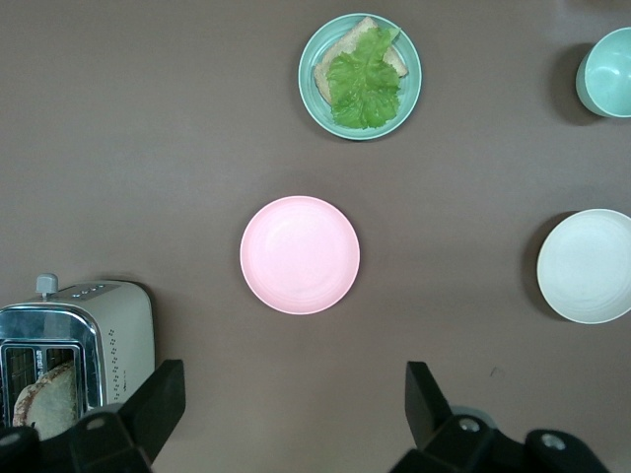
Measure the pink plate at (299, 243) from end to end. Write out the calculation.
Real size ≈ 19.5 cm
Edges: (241, 255), (359, 255)
Size in the image = 359 − 241 = 118 px
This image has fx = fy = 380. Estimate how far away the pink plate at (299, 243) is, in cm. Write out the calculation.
Distance from the camera = focal length × real size ÷ size in the image = 380 × 19.5 ÷ 118 = 62.8 cm
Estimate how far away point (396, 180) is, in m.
0.634
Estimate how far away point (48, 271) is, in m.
0.638
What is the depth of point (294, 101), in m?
0.618
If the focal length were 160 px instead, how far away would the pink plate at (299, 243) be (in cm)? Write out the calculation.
Distance from the camera = focal length × real size ÷ size in the image = 160 × 19.5 ÷ 118 = 26.4 cm
